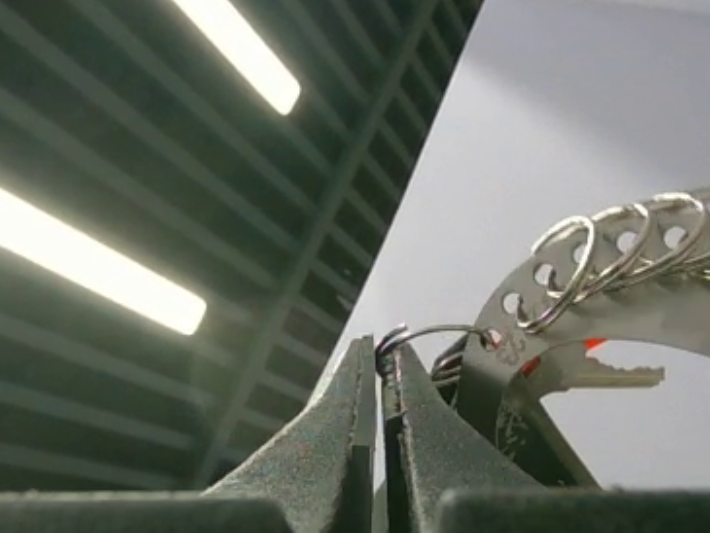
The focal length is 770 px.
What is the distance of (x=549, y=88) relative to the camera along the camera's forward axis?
940 millimetres

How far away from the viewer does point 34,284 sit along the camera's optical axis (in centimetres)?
184.9

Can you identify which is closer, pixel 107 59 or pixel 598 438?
pixel 598 438

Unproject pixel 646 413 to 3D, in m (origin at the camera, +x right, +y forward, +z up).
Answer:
(0.301, 0.770, -0.151)

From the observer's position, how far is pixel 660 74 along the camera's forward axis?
2.896 ft

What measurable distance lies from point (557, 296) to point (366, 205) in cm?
273.2

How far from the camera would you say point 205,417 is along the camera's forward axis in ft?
8.23

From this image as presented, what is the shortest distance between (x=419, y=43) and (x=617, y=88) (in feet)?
6.69

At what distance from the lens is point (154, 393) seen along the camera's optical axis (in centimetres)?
229.3

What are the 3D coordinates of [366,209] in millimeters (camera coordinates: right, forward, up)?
(46, 2881, 214)

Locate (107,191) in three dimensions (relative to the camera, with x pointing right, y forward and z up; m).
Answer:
(-0.616, 1.941, 0.186)

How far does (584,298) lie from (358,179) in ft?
8.72

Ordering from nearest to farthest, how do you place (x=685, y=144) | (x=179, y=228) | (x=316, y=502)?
(x=316, y=502)
(x=685, y=144)
(x=179, y=228)

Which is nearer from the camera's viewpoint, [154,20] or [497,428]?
[497,428]

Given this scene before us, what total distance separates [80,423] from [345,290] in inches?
45.09

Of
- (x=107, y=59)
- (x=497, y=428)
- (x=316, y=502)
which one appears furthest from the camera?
(x=107, y=59)

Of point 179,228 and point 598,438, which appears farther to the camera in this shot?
point 179,228

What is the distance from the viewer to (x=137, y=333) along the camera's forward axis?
2.16 metres

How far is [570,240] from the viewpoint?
15.0 cm

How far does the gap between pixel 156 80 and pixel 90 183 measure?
311 millimetres

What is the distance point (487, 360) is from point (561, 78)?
85.5 centimetres

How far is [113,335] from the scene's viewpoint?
210.1 centimetres

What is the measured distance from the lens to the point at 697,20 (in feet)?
2.89
